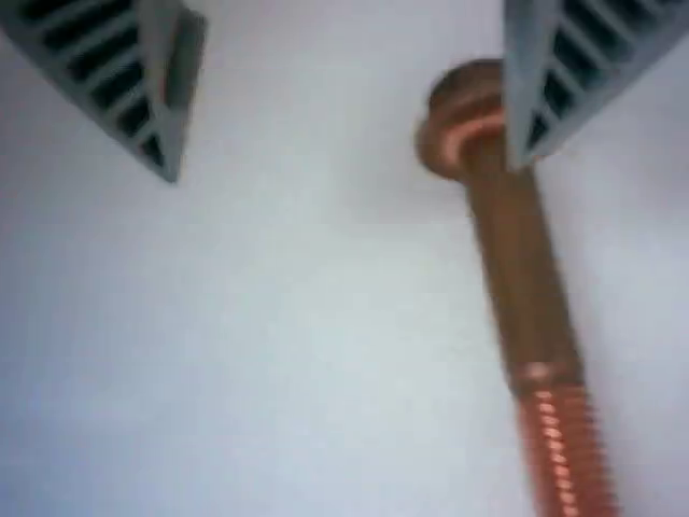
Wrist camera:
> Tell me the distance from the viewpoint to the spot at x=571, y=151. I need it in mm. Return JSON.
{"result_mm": 165}
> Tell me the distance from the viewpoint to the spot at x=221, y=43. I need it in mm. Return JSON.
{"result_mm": 145}
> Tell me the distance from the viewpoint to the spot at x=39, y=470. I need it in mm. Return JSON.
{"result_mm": 212}
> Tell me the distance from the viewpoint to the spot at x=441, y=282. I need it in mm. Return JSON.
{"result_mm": 185}
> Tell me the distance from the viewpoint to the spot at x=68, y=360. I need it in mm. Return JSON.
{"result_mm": 189}
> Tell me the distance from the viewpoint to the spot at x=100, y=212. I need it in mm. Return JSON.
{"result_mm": 165}
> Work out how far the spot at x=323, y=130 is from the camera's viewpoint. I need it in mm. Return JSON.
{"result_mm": 158}
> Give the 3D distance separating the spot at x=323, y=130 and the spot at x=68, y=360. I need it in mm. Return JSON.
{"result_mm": 132}
